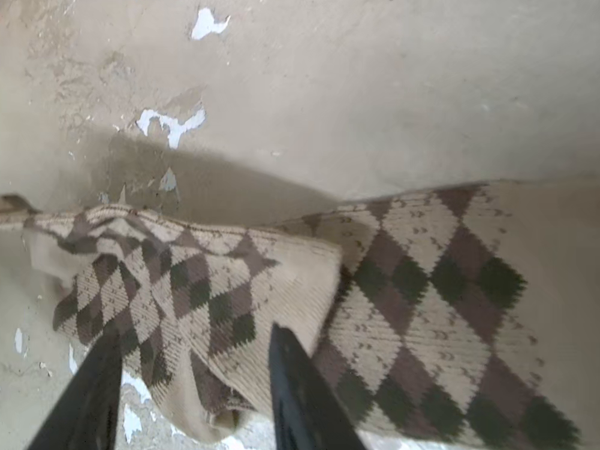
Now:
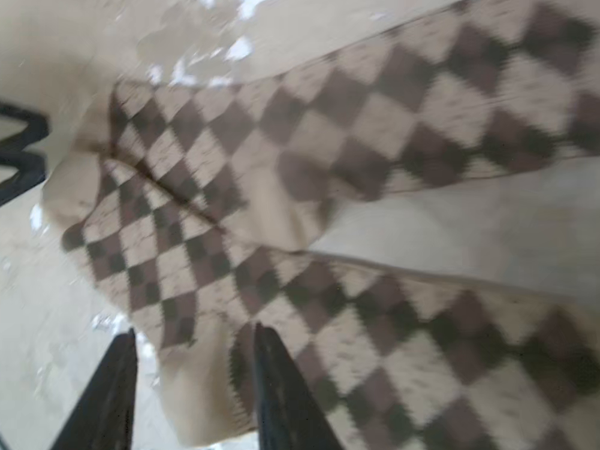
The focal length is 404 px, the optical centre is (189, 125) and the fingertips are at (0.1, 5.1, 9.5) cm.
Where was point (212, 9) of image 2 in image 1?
[148, 136]
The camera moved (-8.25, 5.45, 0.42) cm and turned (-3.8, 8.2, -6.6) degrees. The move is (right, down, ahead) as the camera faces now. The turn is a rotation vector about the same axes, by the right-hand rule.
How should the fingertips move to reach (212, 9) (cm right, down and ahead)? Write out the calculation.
Same point in image 1: (148, 136)
Lens distortion: small
Corrected for the turn = (148, 136) rotated by (3.8, -8.2, 6.6) degrees = (89, 101)
Parallax in x = 89 - 212 = -123 px
Pixels from centre = 89 - 189 = -100 px
Depth = (focal length * move right - pixels from centre * move ahead) / parallax = (404 * (-8.25) - (-100) * 0.42) / (-123) = (-3333 - (-42)) / (-123) = -3291 / (-123) = 26.8 cm
Right of the camera ≈ 1.5 cm
Down from the camera ≈ -7.2 cm
Offset = (right, down, depth) - fingertips = (1.5, -7.2, 26.8) - (0.1, 5.1, 9.5) = (1.4, -12.3, 17.3) cm
Would closing now pinch that exact spot? no
